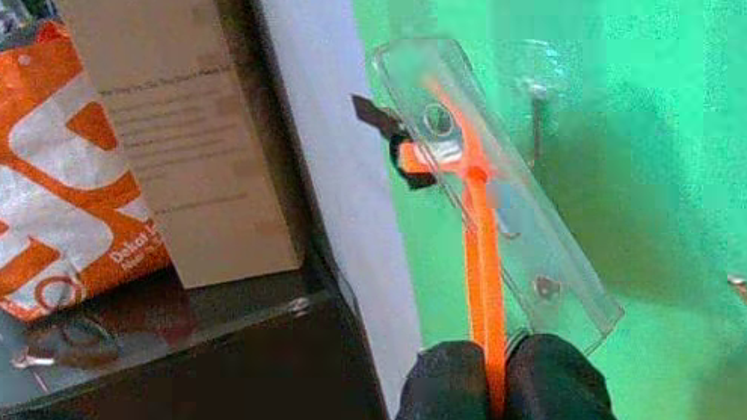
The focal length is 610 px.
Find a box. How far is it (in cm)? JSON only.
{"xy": [157, 17], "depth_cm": 68.7}
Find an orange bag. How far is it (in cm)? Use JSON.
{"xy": [53, 221], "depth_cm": 80.2}
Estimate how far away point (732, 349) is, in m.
0.133
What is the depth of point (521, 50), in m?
0.174
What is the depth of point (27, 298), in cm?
82.5
